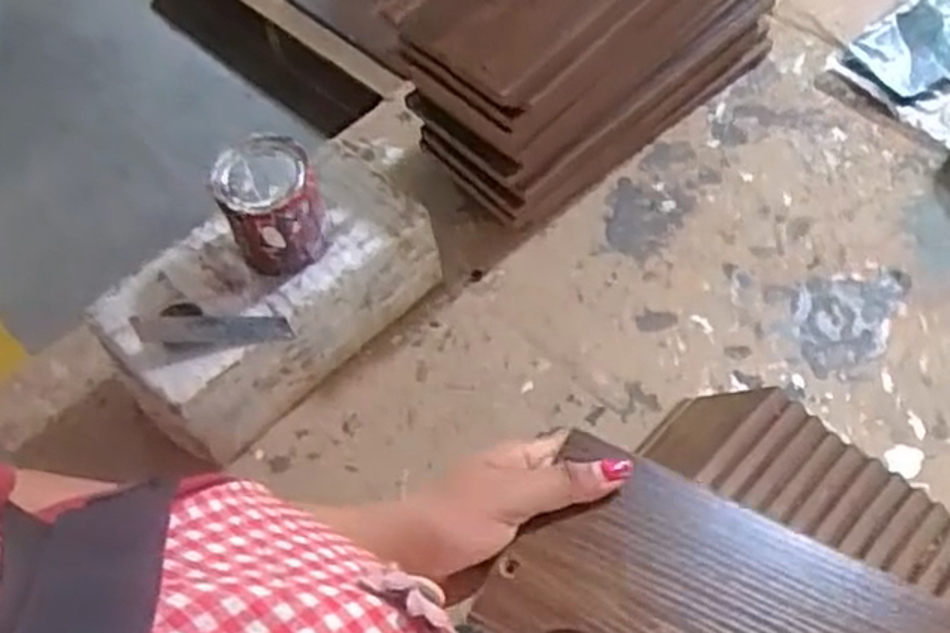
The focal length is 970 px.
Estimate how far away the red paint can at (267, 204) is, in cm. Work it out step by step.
Edge pixels: (241, 140), (305, 267)
True size ≈ 9.5 cm
Size in pixels = sqrt((305 - 241)^2 + (267 - 140)^2) = 142 px
Distance = focal length * true size / size in pixels = 970 * 9.5 / 142 = 64.9 cm
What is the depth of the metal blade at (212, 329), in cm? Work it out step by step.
Edge pixels: (133, 328), (294, 331)
True size ≈ 10.6 cm
Size in pixels = sqrt((294 - 133)^2 + (331 - 328)^2) = 161 px
Distance = focal length * true size / size in pixels = 970 * 10.6 / 161 = 63.9 cm
